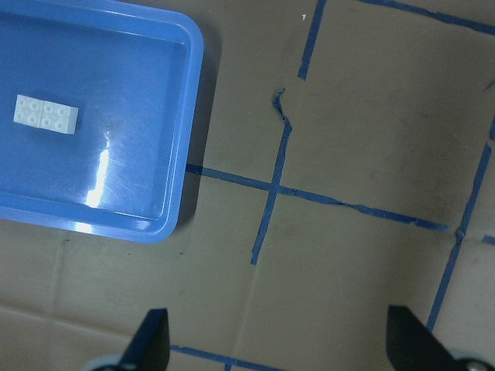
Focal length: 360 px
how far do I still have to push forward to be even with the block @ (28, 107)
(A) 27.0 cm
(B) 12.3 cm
(A)
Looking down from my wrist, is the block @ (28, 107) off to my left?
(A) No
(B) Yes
(B)
